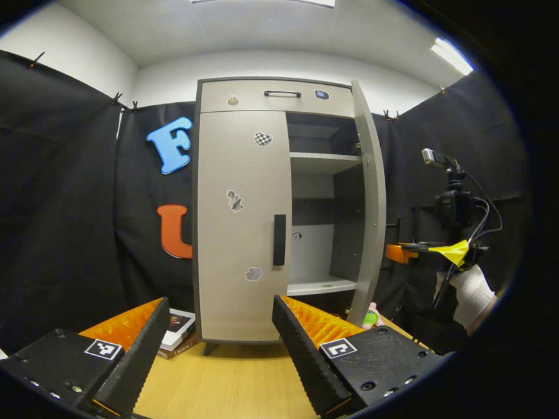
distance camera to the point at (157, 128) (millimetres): 888
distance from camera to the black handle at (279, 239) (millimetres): 505
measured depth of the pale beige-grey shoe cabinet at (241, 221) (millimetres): 511
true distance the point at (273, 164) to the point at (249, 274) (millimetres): 335
